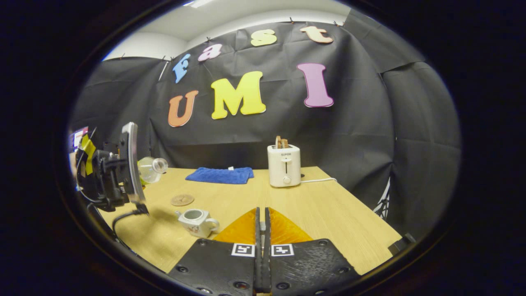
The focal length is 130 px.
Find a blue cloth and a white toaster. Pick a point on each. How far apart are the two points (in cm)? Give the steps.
Blue cloth: at (205, 175), depth ~ 63.6 cm
White toaster: at (284, 156), depth ~ 47.1 cm
Offset across the image ~ 40.2 cm
Depth offset = 63.6 - 47.1 = 16.5 cm
Total distance = sqrt(offset across the image**2 + depth offset**2) = sqrt(40.2**2 + 16.5**2) = 43.5 cm
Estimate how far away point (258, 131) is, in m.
0.717
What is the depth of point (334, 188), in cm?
41.9
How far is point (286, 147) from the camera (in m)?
0.553
